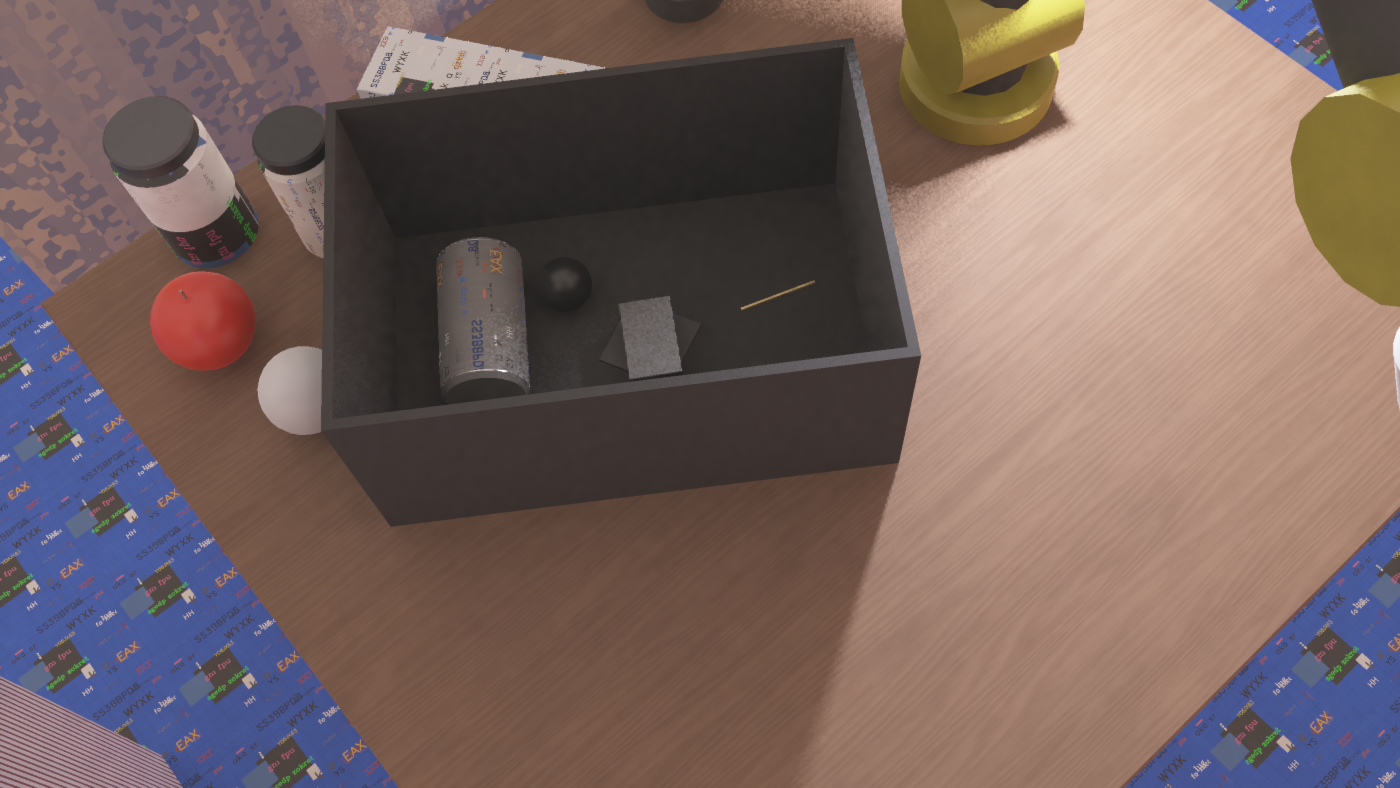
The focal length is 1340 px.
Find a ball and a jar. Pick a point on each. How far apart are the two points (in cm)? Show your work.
Ball: at (293, 390), depth: about 97.4 cm
Jar: at (180, 181), depth: about 99.7 cm
Gap across the image: about 18.0 cm
Depth gap = 99.7 - 97.4 = 2.3 cm
Total distance = sqrt(gap across the image^2 + depth gap^2) = sqrt(18.0^2 + 2.3^2) = 18.1 cm
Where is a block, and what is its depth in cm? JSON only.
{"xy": [650, 339], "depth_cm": 100.9}
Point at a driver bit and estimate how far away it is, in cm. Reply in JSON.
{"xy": [778, 295], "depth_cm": 105.5}
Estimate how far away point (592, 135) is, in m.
1.011
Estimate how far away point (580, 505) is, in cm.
99.1
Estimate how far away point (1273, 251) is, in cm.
105.7
